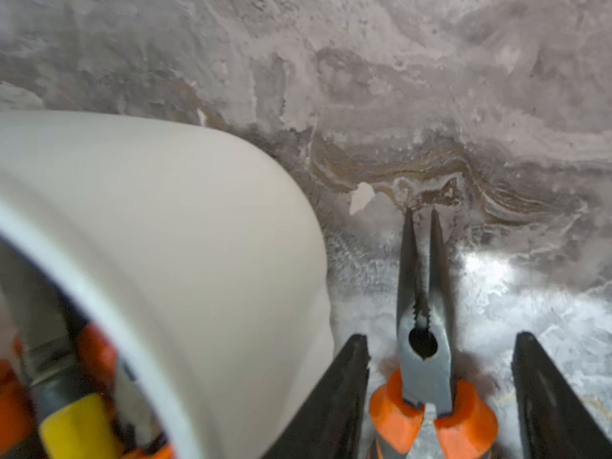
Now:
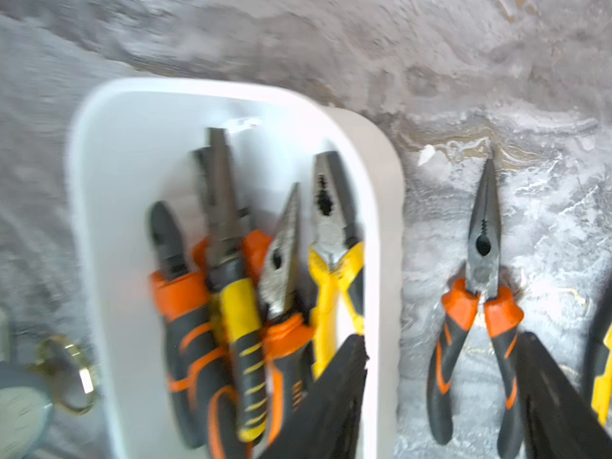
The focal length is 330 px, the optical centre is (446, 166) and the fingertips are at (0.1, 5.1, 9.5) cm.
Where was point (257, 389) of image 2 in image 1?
out of view
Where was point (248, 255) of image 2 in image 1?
[89, 357]
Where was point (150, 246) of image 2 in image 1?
out of view
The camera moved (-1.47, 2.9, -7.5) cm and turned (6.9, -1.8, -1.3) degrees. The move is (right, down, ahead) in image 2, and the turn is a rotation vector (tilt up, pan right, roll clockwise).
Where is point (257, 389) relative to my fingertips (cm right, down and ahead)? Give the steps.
In image 1: out of view, so can't triangulate
Depth ≈ 18.0 cm
Right of the camera ≈ -10.3 cm
Down from the camera ≈ 11.4 cm
From the fingertips = (right, down, depth) − fingertips = (-10.3, 11.4, 18.0) − (0.1, 5.1, 9.5) = (-10.4, 6.3, 8.5) cm
Between the fingers? no
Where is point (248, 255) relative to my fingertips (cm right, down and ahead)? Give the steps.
In image 1: (89, 357)
Lens distortion: small
Without the rotation = (89, 357) rotated by (-6.9, 1.8, 1.3) degrees = (79, 398)
Parallax in x = 79 − 248 = -169 px
Pixels from centre = 79 − 446 = -367 px
Depth = (focal length × move right − pixels from centre × move ahead) ÷ parallax = (330 × (-1.47) − (-367) × (-7.5)) ÷ (-169) = (-485.1 − 2752.5) ÷ (-169) = -3237.6 ÷ (-169) = 19.2 cm
Right of the camera ≈ -11.5 cm
Down from the camera ≈ 4.9 cm
From the fingertips = (right, down, depth) − fingertips = (-11.5, 4.9, 19.2) − (0.1, 5.1, 9.5) = (-11.6, -0.2, 9.7) cm
Between the fingers? no
